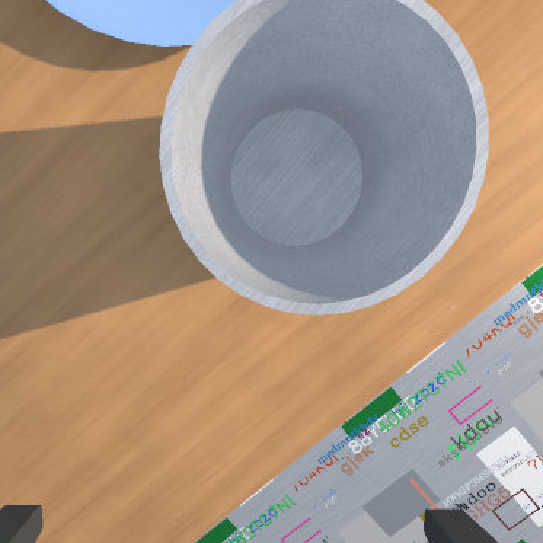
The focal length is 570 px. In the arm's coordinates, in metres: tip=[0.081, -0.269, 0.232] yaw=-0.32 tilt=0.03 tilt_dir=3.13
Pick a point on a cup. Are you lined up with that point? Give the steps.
Cup: pixel (323, 141)
Spot straight below the gripper: (242, 358)
Gap right in the picture ≈ 0.030 m
Gap up in the picture ≈ 0.088 m
Picture right, in the arm's axes = (cos(yaw), sin(yaw)) = (cos(-0.32), sin(-0.32)) = (0.949, -0.315)
Picture up, in the arm's axes = (-sin(yaw), cos(yaw)) = (0.315, 0.949)
Move = gap right × picture right + gap up × picture up = 0.030 × (0.949, -0.315) + 0.088 × (0.315, 0.949) = (0.056, 0.074) m
New position = tip + move = (0.081, -0.269) + (0.056, 0.074) = (0.137, -0.195) m
Distance to move = √(0.056² + 0.074²) = 0.093 m
Lined up (within 0.02 m)? 0.093 ≥ 0.02, so no
